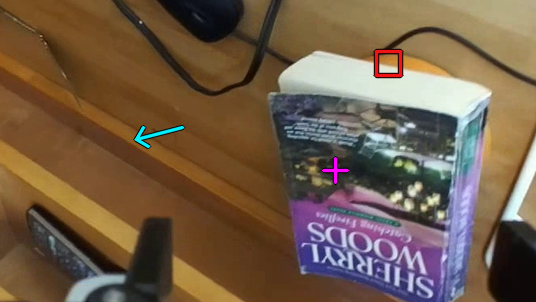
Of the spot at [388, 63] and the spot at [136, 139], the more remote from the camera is the spot at [136, 139].
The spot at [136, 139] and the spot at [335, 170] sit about 0.315m from each other.
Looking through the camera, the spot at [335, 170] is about 0.360m away.
